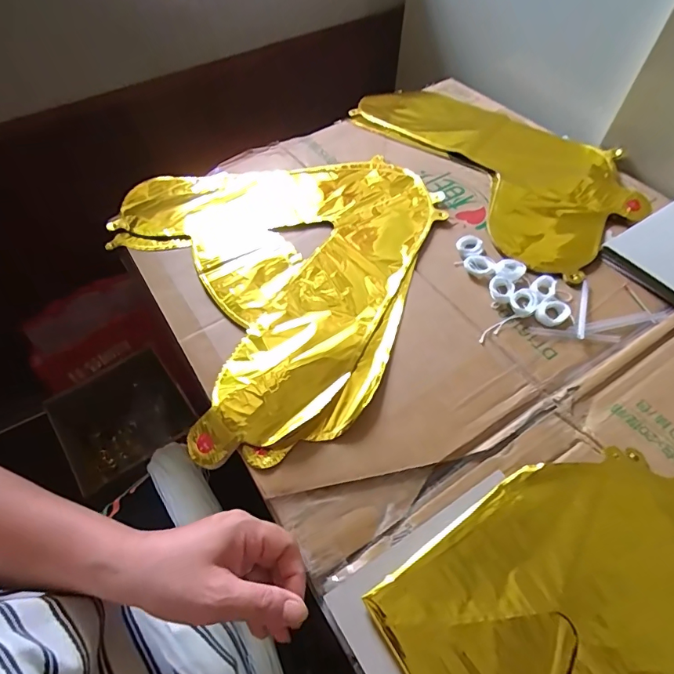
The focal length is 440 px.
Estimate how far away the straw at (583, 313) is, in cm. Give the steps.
Edge pixels: (585, 279), (580, 339)
Real span ≈ 5.8 cm
Apparent span = √((585 − 580)² + (339 − 279)²) = 60 px
Depth = focal length × real span ÷ apparent span = 440 × 5.8 ÷ 60 = 42.5 cm
